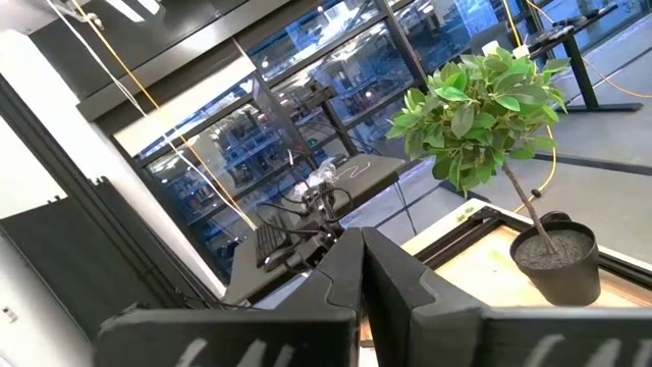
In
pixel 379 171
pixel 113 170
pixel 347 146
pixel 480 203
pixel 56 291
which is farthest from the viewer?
pixel 113 170

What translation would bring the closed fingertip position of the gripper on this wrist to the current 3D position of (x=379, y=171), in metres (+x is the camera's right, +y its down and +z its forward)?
(0.171, -0.066, 1.165)

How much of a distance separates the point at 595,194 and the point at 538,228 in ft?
6.81

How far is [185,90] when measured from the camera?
11.987 ft

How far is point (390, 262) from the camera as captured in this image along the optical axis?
0.08 meters

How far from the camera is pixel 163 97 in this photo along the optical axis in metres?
3.63

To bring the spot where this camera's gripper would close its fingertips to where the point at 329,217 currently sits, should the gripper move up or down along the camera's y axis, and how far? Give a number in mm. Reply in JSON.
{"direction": "down", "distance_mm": 47}

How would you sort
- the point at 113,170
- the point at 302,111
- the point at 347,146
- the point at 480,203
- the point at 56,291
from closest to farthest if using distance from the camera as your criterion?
the point at 480,203, the point at 302,111, the point at 347,146, the point at 56,291, the point at 113,170

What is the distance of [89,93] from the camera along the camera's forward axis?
11.341ft

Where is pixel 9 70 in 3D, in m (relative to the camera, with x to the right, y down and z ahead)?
(-3.016, -1.057, 3.064)

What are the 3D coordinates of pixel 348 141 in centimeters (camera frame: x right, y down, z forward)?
(8.4, -21.6, 167.0)

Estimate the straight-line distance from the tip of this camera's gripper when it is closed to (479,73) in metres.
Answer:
0.40

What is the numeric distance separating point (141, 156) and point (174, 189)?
20.09 inches

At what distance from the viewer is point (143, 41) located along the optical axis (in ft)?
11.20

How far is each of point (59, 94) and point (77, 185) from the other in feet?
12.07

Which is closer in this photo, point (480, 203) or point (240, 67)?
point (480, 203)

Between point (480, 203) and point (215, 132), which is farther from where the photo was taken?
point (215, 132)

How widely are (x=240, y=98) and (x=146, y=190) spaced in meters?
1.47

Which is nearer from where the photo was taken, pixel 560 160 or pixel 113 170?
pixel 560 160

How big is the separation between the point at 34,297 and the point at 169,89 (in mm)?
2269

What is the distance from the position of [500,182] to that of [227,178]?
2.88 m

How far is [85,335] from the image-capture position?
259.5 cm

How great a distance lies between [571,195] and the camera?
2220 mm

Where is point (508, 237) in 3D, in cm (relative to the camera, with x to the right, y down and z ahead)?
(40.3, 12.1, 75.2)

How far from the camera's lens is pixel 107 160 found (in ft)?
11.34

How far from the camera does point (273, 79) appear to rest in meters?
3.71

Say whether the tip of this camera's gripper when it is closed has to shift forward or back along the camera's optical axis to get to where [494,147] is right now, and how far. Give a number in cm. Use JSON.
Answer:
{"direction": "forward", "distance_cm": 31.0}
